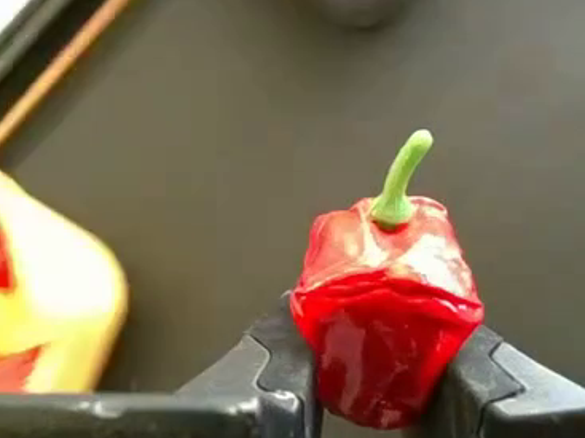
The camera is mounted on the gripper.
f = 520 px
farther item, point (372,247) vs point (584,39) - Point (584,39)
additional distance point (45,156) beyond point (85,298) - 45 millimeters
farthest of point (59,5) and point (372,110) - Point (59,5)
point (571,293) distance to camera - 187 millimeters
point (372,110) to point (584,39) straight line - 91 millimeters
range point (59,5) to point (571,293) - 259 millimeters
